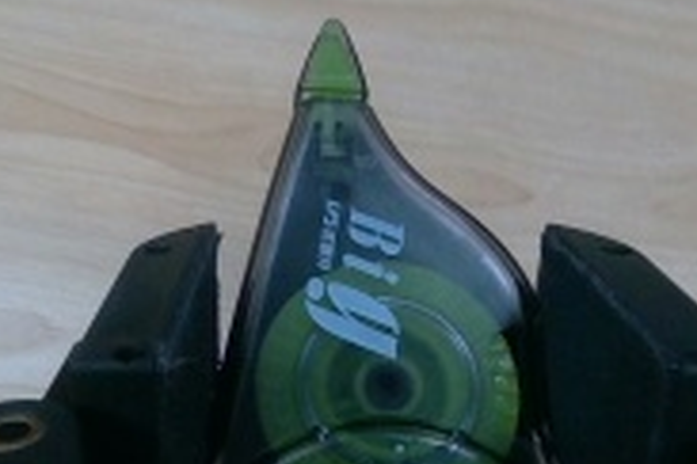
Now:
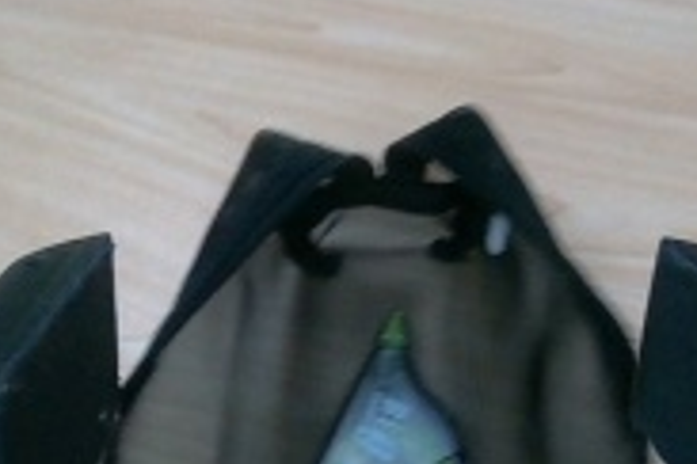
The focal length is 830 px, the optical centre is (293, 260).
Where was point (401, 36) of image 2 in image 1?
out of view
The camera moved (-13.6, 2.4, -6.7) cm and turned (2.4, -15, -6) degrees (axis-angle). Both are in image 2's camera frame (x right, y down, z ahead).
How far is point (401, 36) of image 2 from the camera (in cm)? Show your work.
In image 1: out of view, so can't triangulate
Estimated depth: about 32.9 cm
